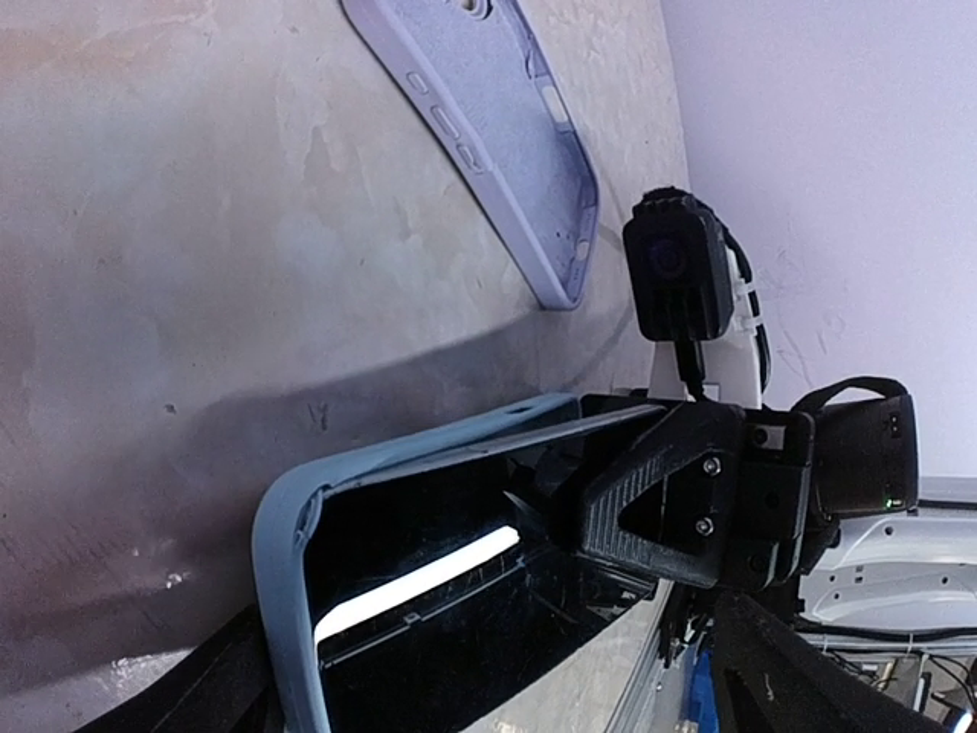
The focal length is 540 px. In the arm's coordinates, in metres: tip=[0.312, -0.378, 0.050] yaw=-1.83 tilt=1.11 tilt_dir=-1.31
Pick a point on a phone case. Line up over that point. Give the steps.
Phone case: at (466, 60)
Spot straight below the gripper: (430, 617)
Error right in the picture ≈ 0.046 m
Error up in the picture ≈ 0.149 m
Picture right, in the arm's axes = (cos(yaw), sin(yaw)) = (cos(-1.83), sin(-1.83)) = (-0.256, -0.967)
Picture up, in the arm's axes = (-sin(yaw), cos(yaw)) = (0.967, -0.256)
Move = error right × picture right + error up × picture up = 0.046 × (-0.256, -0.967) + 0.149 × (0.967, -0.256) = (0.132, -0.083) m
Goal = tip + move = (0.312, -0.378) + (0.132, -0.083) = (0.444, -0.461) m
Distance to move = √(0.132² + (-0.083)²) = 0.156 m
Already lined up (within 0.02 m)? 0.156 ≥ 0.02, so no
